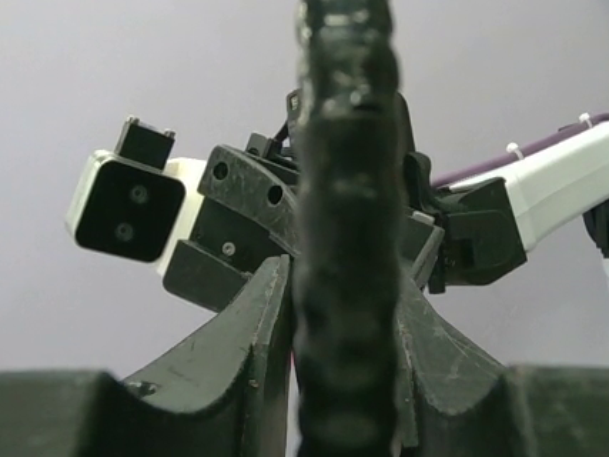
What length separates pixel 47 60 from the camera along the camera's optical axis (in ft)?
2.47

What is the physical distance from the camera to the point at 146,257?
288 mm

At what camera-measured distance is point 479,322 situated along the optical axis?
787 millimetres

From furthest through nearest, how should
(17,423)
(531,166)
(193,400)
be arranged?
(531,166) > (193,400) > (17,423)

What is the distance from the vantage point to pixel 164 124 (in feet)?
2.50

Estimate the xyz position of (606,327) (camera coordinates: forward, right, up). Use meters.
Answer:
(0.773, 0.389, -0.127)

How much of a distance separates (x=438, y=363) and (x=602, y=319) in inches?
30.82

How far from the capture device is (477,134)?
723 mm

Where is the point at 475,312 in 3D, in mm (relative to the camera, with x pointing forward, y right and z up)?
(784, 220, -107)

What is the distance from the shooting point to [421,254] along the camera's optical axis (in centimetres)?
24.4

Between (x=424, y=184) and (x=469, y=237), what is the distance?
40 millimetres

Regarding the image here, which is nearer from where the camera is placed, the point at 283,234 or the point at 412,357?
the point at 412,357

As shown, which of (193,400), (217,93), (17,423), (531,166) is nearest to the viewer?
(17,423)

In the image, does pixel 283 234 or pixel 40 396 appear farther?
pixel 283 234

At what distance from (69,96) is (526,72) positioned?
1.806 feet

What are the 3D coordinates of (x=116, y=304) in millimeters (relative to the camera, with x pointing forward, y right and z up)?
(839, -248, -100)

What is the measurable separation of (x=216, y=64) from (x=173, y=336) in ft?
1.19

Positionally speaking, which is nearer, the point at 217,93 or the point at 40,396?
the point at 40,396

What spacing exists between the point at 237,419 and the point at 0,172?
0.82 m

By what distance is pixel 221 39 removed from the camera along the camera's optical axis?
28.51 inches

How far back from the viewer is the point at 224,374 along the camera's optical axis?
0.08 metres

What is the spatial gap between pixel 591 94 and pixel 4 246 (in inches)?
29.92

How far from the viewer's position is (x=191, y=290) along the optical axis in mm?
257
